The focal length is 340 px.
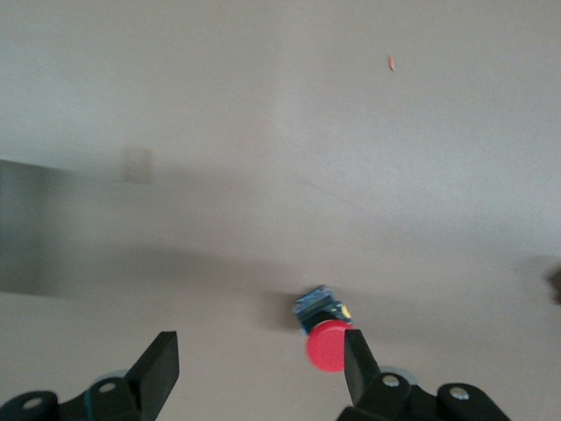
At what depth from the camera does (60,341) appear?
0.30 m

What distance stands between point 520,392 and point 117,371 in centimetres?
39.2

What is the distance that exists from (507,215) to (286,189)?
8.21 inches

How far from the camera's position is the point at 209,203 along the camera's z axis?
0.953 feet

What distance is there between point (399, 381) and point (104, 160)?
27.0 cm

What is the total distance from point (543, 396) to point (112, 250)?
442 mm

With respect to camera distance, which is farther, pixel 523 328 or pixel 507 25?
pixel 523 328

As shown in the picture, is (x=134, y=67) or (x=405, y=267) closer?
(x=134, y=67)

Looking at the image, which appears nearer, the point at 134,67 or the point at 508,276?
the point at 134,67

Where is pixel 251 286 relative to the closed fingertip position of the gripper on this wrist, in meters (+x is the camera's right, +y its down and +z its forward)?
(-0.018, 0.002, 0.139)

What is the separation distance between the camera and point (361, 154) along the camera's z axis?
0.29m

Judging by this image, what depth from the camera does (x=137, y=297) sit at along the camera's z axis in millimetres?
297

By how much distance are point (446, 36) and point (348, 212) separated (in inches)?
6.74

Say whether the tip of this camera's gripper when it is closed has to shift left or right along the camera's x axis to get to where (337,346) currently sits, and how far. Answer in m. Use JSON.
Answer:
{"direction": "right", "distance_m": 0.048}

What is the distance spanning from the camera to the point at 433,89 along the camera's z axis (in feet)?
0.96

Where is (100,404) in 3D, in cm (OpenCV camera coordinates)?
(-5.4, 5.6, 9.9)

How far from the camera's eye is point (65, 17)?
0.861 feet

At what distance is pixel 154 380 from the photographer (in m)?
0.13

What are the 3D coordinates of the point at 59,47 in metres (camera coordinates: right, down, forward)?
(-0.176, -0.131, 0.265)

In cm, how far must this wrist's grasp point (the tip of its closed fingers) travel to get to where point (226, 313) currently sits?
14.9

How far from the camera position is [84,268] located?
0.29 meters

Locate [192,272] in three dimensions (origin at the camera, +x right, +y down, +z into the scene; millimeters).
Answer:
(-80, 51, 298)

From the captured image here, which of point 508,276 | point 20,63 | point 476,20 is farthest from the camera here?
point 508,276

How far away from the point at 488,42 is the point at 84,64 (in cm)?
33.7

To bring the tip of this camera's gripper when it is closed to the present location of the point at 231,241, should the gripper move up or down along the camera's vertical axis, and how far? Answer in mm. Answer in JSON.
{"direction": "up", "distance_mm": 38}

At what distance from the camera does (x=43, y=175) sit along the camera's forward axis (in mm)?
277

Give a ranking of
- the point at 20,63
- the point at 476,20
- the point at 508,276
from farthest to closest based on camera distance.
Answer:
the point at 508,276 > the point at 476,20 > the point at 20,63
